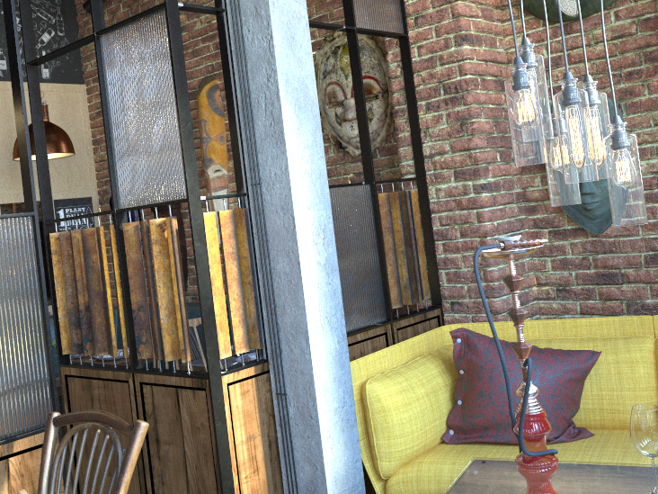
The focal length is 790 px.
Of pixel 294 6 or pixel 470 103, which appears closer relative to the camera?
pixel 294 6

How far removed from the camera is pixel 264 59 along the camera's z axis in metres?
2.67

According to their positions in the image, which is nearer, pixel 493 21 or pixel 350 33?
pixel 350 33

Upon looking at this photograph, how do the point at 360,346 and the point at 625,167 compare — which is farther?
the point at 360,346

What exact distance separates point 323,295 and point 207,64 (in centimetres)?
282

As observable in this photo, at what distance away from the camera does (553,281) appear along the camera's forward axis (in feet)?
12.2

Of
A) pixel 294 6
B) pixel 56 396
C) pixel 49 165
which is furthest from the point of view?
pixel 49 165

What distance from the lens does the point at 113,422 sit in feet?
6.13

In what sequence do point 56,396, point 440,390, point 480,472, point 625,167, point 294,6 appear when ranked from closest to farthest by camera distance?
point 625,167, point 56,396, point 480,472, point 294,6, point 440,390

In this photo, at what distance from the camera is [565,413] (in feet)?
9.96

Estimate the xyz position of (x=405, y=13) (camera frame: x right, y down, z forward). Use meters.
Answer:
(0.35, -1.08, 3.64)

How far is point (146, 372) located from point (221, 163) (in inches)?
92.6

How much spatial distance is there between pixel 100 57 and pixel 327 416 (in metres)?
1.54

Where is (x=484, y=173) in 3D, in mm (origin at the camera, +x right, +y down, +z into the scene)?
(681, -325, 3508)

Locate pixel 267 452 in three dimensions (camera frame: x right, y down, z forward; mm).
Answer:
(-216, 717, 2831)

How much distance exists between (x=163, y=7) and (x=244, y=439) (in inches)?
59.0

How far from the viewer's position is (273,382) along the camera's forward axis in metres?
2.82

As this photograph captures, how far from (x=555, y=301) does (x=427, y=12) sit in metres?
1.46

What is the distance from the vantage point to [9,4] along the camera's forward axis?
2157 millimetres

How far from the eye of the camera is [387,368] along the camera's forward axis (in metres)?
3.16

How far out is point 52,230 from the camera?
3.26 meters

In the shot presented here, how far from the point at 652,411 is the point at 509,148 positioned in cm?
185

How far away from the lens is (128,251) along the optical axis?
287cm
